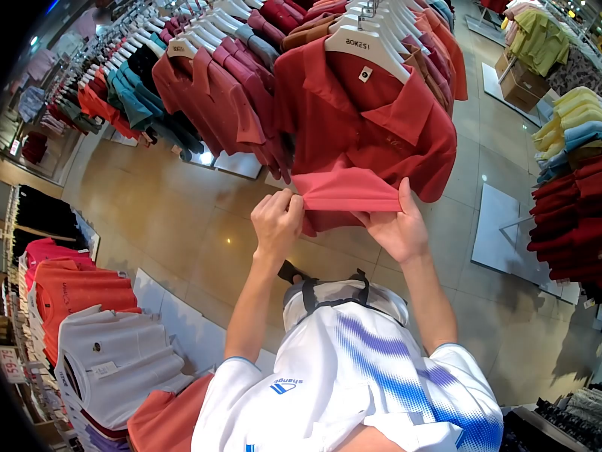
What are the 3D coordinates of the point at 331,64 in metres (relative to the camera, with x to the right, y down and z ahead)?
(0.045, -0.290, 0.340)

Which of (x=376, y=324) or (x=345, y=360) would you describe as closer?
(x=345, y=360)

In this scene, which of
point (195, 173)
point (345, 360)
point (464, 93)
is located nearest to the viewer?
point (345, 360)

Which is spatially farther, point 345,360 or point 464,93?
point 464,93

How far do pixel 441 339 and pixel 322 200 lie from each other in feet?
1.098

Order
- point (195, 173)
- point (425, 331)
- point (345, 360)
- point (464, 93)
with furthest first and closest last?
1. point (195, 173)
2. point (464, 93)
3. point (425, 331)
4. point (345, 360)

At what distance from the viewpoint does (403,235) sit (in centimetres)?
31.3

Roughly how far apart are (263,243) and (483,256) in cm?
172.1

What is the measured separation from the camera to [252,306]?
38.1 centimetres

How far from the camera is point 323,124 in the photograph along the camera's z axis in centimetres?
50.2

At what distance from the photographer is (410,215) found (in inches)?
11.63

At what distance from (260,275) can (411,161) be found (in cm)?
35.1

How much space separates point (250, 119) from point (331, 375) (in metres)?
0.491

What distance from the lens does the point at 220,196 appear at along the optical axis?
5.874 ft

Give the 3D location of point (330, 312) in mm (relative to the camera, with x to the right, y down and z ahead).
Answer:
(54, 167, 424)

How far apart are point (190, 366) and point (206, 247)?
92.4cm

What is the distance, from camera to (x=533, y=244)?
71.3cm

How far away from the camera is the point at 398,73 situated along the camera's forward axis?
266 mm

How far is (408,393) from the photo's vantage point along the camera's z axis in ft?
0.642

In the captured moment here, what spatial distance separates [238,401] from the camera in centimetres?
22.1

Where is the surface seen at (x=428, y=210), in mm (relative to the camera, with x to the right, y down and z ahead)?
(907, -115, 1471)

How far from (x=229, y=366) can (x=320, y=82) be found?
51.8cm
